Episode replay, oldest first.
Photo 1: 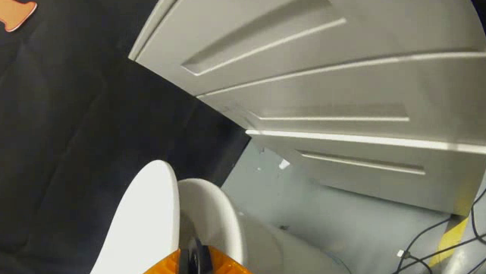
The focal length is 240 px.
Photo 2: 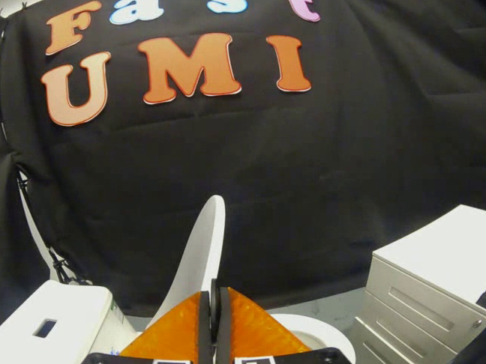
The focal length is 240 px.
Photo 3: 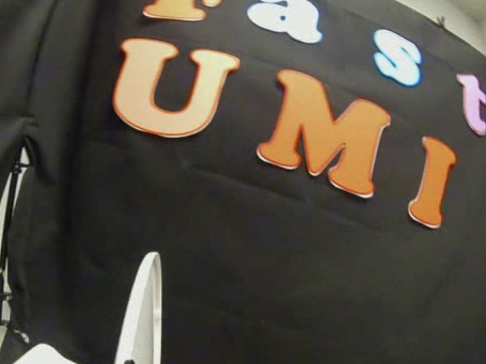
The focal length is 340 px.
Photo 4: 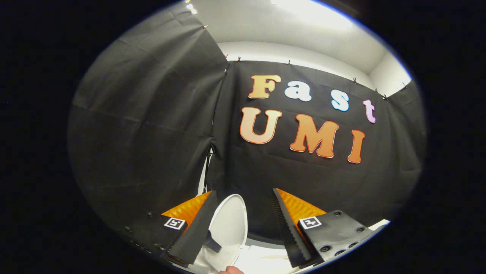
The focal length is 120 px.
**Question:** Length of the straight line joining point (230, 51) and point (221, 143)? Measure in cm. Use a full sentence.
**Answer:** The distance from point (230, 51) to point (221, 143) is 160.5 cm.

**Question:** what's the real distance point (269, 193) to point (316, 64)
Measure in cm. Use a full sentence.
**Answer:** Measured in 3D, the distance from point (269, 193) to point (316, 64) is 176.4 cm.

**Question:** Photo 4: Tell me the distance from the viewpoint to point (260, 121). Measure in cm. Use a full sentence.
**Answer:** Point (260, 121) has a depth from the camera of 110.7 cm.

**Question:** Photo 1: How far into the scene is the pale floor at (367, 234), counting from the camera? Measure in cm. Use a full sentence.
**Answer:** The camera's distance to the pale floor at (367, 234) comes out to 57.4 cm.

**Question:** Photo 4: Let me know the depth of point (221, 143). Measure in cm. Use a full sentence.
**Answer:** Point (221, 143) has a depth from the camera of 121.6 cm.

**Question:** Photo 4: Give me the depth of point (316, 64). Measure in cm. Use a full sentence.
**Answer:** From the look of it, point (316, 64) is 104.1 cm from the camera.

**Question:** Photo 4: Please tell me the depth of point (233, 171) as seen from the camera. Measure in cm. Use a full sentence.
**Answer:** The camera sees point (233, 171) at a depth of 116.1 cm.

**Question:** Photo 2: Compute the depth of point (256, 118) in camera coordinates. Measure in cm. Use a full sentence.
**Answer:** Along the camera's viewing axis, point (256, 118) is 101.3 cm out.

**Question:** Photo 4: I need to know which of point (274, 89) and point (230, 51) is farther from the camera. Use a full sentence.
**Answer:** Of point (274, 89) and point (230, 51), the one farther from the camera is point (230, 51).

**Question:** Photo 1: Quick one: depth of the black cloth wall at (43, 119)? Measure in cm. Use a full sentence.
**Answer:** The depth of the black cloth wall at (43, 119) is 75.0 cm.

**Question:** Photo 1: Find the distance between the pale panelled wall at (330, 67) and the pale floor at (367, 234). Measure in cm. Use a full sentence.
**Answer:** Measured point to point, the pale panelled wall at (330, 67) and the pale floor at (367, 234) are 60.9 cm apart.

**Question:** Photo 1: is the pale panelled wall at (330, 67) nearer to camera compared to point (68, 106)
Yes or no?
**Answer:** Yes.

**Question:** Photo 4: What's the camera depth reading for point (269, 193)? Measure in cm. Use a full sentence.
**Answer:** From the lens, point (269, 193) is about 101.0 cm away.

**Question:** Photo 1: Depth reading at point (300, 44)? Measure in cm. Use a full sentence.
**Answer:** Measured from the camera, point (300, 44) is 17.5 cm away.

